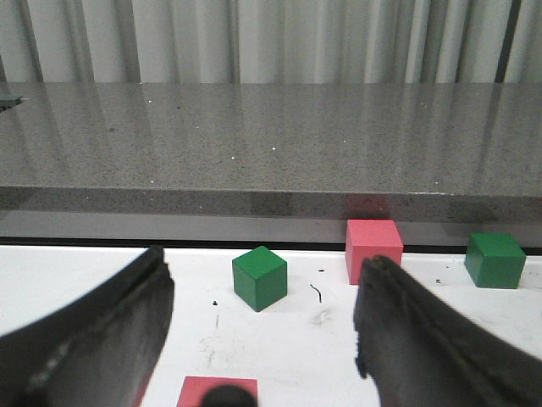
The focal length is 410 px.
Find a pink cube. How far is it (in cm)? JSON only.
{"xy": [371, 237], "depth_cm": 51.0}
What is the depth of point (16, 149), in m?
0.704
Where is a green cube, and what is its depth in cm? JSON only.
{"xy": [260, 279], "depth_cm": 46.7}
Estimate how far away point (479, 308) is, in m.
0.484
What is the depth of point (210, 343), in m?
0.445
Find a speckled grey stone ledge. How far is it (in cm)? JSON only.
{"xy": [424, 154], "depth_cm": 65.2}
